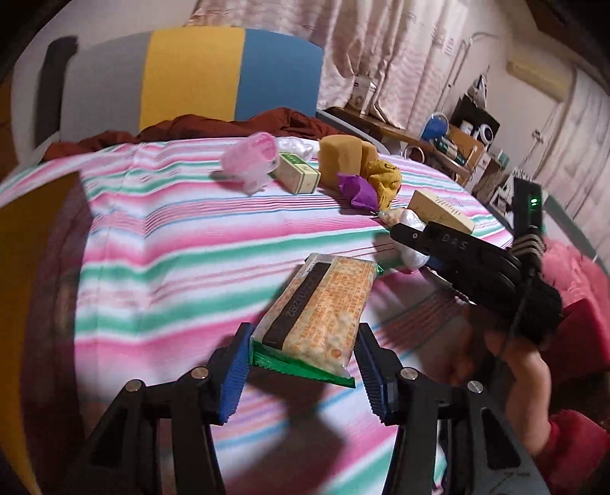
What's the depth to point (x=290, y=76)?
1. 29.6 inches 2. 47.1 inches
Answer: 1. 29.6 inches
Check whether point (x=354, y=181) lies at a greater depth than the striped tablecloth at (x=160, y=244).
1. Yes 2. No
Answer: 1. Yes
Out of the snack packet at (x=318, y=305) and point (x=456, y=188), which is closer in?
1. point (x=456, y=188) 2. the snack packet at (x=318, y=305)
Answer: 2. the snack packet at (x=318, y=305)
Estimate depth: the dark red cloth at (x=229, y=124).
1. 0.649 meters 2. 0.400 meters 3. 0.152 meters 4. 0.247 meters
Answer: 2. 0.400 meters
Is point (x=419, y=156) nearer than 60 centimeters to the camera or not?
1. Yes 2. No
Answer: 2. No
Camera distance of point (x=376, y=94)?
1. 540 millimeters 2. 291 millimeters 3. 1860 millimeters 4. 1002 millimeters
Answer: 4. 1002 millimeters
